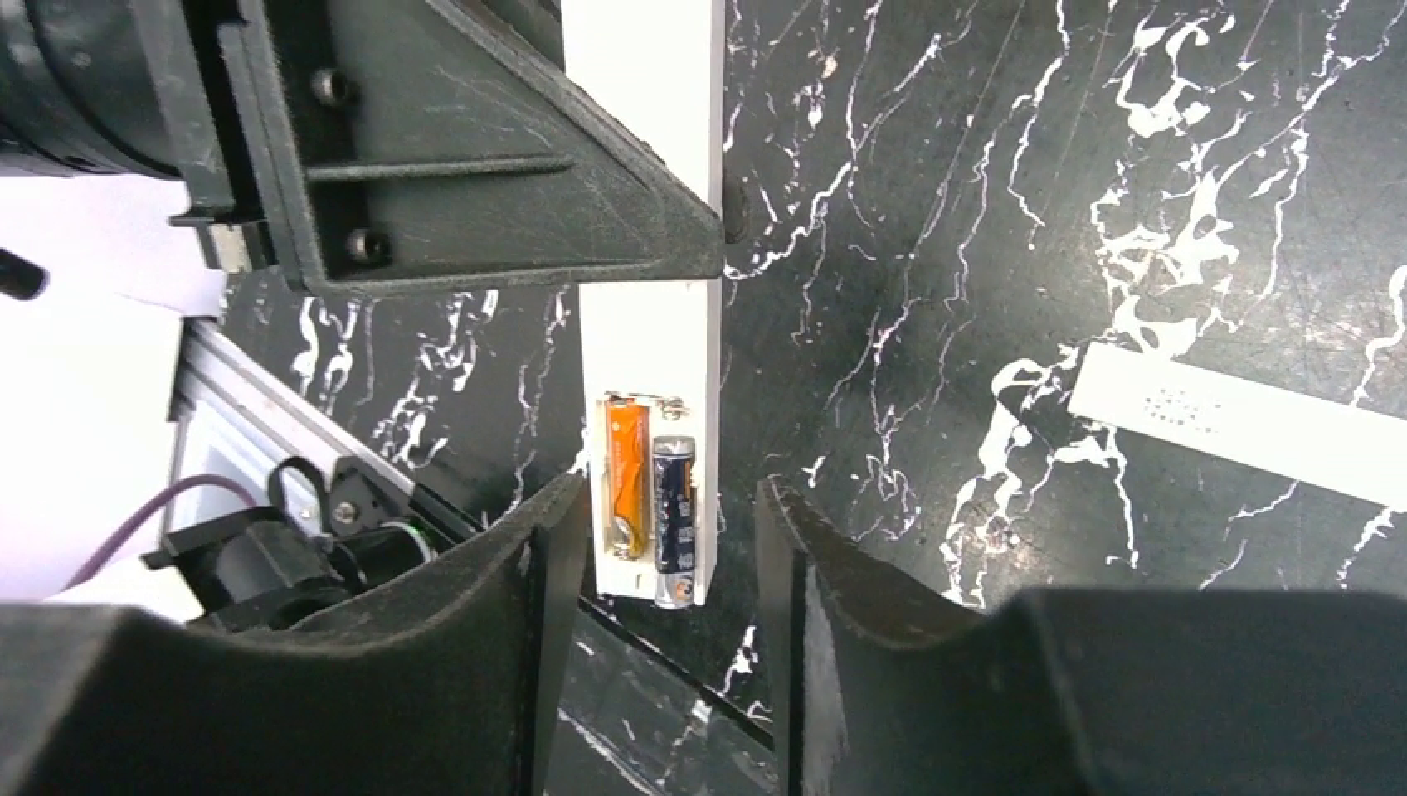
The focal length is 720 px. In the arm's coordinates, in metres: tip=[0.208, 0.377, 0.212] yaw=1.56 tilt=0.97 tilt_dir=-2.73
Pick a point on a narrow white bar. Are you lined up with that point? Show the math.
Narrow white bar: pixel (1326, 443)
Spot straight below the gripper: (910, 434)
Offset right in the picture ~ 0.143 m
Offset up in the picture ~ 0.000 m
Picture right, in the arm's axes = (cos(yaw), sin(yaw)) = (cos(1.56), sin(1.56)) = (0.011, 1.000)
Picture up, in the arm's axes = (-sin(yaw), cos(yaw)) = (-1.000, 0.011)
Move = offset right * picture right + offset up * picture up = 0.143 * (0.011, 1.000) + 0.000 * (-1.000, 0.011) = (0.002, 0.143) m
Target = tip + move = (0.208, 0.377) + (0.002, 0.143) = (0.210, 0.520) m
Distance to move = sqrt(0.002**2 + 0.143**2) = 0.143 m
Lined up (within 0.02 m)? 0.143 >= 0.02, so no
